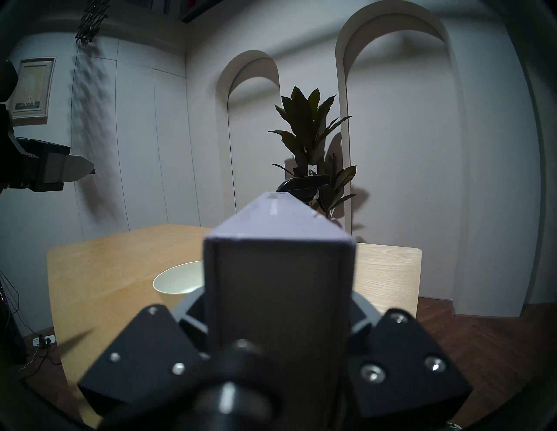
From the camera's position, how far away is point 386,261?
41.4 cm

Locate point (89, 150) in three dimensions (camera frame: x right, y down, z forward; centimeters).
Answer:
(-154.5, -54.5, 151.7)

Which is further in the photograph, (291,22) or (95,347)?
(291,22)

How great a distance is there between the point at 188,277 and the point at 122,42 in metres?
2.557

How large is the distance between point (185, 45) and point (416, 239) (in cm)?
312.8

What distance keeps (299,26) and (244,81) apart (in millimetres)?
800

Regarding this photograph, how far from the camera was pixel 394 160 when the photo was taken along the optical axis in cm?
148.7

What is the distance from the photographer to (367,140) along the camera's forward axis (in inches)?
61.80

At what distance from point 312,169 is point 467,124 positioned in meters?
1.001

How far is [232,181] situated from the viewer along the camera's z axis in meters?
2.391

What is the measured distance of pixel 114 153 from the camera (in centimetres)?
169.9

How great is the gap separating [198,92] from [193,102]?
13.9 cm

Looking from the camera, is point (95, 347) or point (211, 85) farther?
point (211, 85)

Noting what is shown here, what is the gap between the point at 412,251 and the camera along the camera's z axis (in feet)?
1.479

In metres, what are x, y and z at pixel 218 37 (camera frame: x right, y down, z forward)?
(-0.597, -1.881, 1.948)

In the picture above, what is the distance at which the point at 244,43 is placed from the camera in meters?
1.801

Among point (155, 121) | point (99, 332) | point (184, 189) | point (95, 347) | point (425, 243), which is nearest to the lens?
point (95, 347)

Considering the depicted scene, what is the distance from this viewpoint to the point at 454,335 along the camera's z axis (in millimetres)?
1016

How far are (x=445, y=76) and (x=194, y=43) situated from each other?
99.29 inches

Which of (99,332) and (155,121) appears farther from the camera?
(155,121)

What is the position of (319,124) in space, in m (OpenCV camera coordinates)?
(0.294, -0.622, 1.395)

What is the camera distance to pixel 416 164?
4.613ft

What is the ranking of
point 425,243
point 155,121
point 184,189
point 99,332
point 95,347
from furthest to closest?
point 184,189, point 155,121, point 425,243, point 99,332, point 95,347
